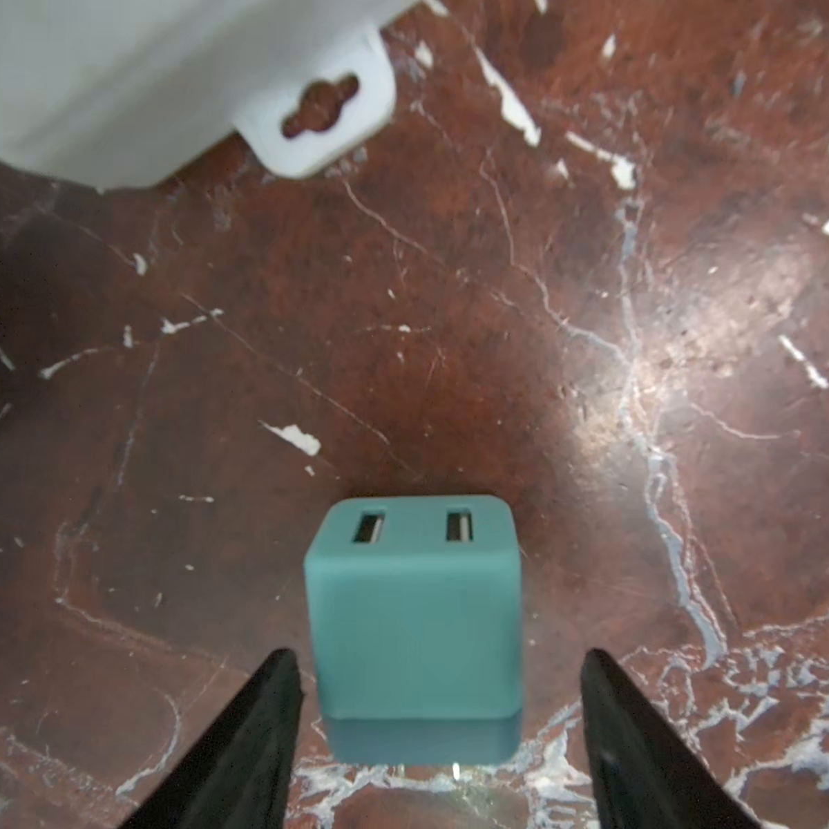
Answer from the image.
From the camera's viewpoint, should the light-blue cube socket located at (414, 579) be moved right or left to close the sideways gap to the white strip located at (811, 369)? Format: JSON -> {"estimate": "right"}
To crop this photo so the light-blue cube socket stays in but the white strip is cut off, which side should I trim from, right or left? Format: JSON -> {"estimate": "right"}
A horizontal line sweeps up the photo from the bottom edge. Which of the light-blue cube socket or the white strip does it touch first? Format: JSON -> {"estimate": "the light-blue cube socket"}
